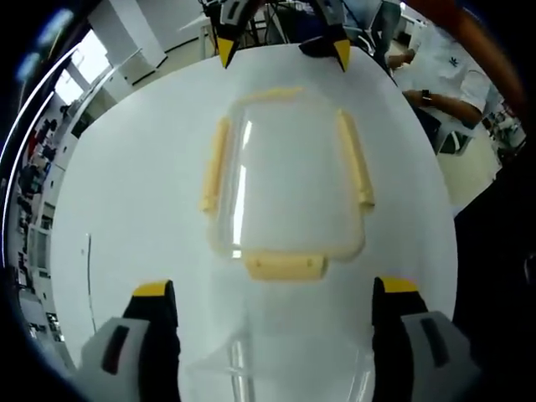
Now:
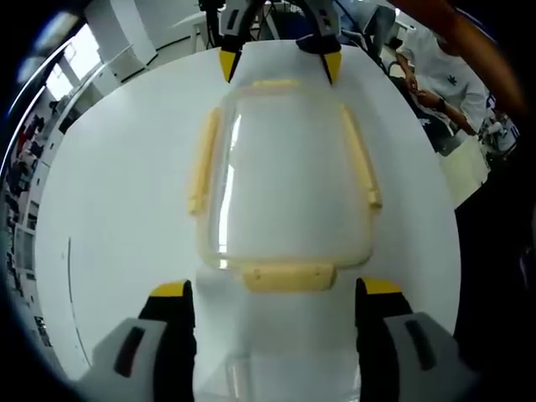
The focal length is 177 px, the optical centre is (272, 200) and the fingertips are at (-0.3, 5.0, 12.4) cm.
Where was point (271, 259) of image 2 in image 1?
[273, 251]
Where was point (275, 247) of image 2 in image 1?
[278, 240]
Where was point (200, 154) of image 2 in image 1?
[212, 158]
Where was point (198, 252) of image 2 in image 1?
[210, 245]
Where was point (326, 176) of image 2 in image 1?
[322, 178]
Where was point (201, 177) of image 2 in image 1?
[212, 179]
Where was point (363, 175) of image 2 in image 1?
[355, 177]
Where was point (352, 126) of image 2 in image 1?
[349, 132]
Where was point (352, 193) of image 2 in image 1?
[345, 193]
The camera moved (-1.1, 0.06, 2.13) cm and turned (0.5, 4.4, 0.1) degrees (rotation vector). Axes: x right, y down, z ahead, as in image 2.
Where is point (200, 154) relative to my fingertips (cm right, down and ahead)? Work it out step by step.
In image 1: (212, 158)
Lens distortion: small
With the camera's turn undone = (212, 158) rotated by (-0.5, -4.4, -0.1) degrees = (196, 159)
Parallax in y = 159 - 154 = 5 px, too small to triangulate
Depth ≈ 15.6 cm
Right of the camera ≈ -6.9 cm
Down from the camera ≈ -4.4 cm
Offset = (right, down, depth) - fingertips = (-6.9, -4.4, 15.6) - (-0.3, 5.0, 12.4) = (-6.6, -9.4, 3.2) cm
Between the fingers? no
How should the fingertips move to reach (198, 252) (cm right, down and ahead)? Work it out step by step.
In image 1: (210, 245)
Lens distortion: small
With the camera's turn undone = (210, 245) rotated by (-0.5, -4.4, -0.1) degrees = (194, 248)
Parallax in x = 194 - 198 = -4 px, too small to triangulate
Depth ≈ 13.3 cm
Right of the camera ≈ -6.1 cm
Down from the camera ≈ 4.3 cm
Offset = (right, down, depth) - fingertips = (-6.1, 4.3, 13.3) - (-0.3, 5.0, 12.4) = (-5.8, -0.7, 0.9) cm
Between the fingers? no
